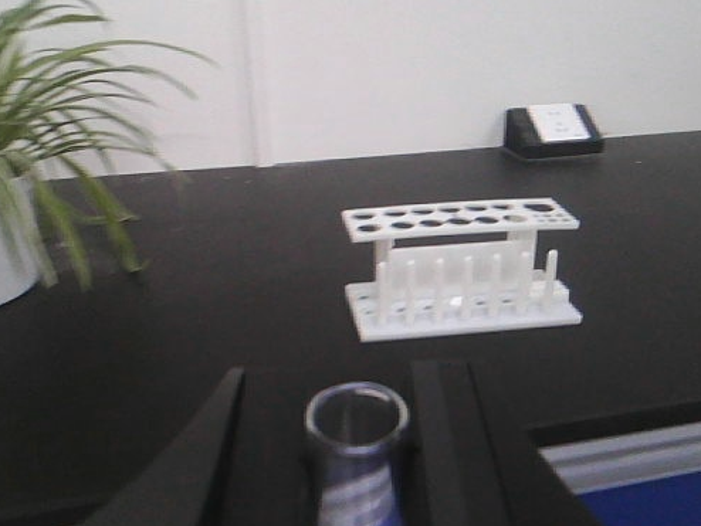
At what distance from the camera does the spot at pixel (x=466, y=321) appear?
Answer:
67.3 cm
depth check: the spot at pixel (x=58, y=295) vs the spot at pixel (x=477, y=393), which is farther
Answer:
the spot at pixel (x=58, y=295)
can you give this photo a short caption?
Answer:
a gripper holds a clear tube near a white rack on a dark bench.
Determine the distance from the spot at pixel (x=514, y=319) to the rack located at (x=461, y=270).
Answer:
6.9 cm
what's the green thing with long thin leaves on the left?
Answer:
it's a plant in a white pot.
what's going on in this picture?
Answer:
a robot or hand-held gripper has a clear tube between its dark fingers, with a white rack, a leafy plant and a small black device on the dark surface beyond.
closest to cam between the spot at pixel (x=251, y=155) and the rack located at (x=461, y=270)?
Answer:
the rack located at (x=461, y=270)
